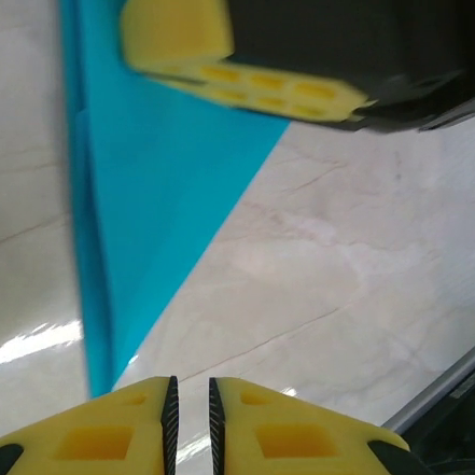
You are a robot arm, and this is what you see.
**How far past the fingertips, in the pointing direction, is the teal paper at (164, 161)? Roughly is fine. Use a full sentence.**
Measured along the approach axis, the fingertips are short of the teal paper at (164, 161) by 6 centimeters.

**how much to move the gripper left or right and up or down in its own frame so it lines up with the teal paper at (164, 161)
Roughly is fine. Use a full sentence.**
To center the teal paper at (164, 161) on the tool axis, the gripper moves 1 centimeter left and 4 centimeters up.

